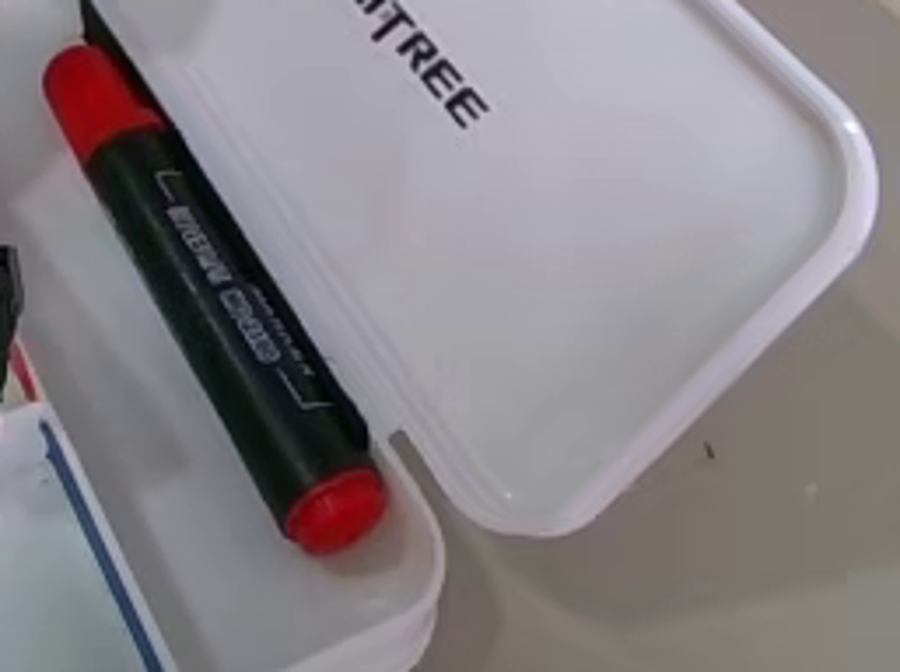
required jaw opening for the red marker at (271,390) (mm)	18
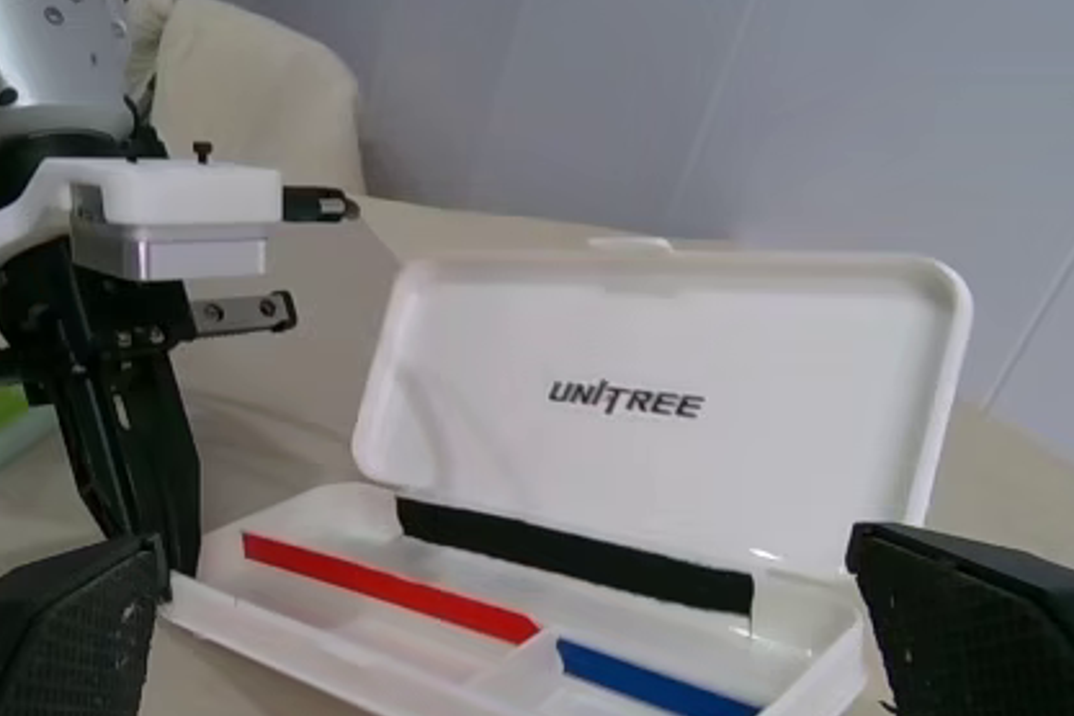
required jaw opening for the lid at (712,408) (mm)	97
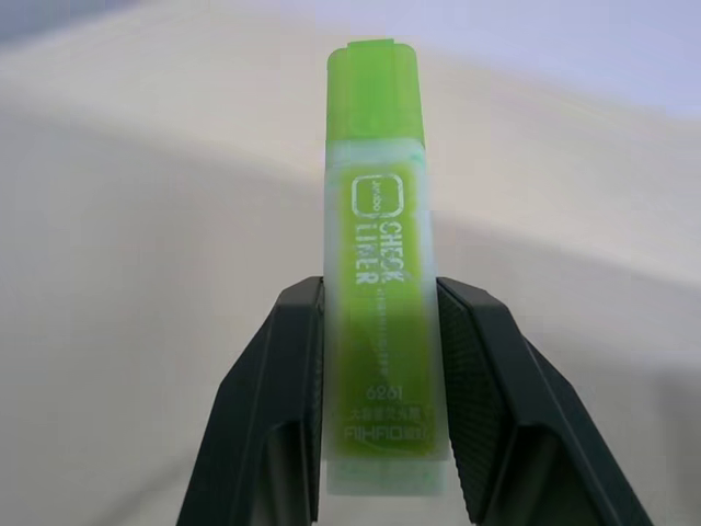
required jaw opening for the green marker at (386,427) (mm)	22
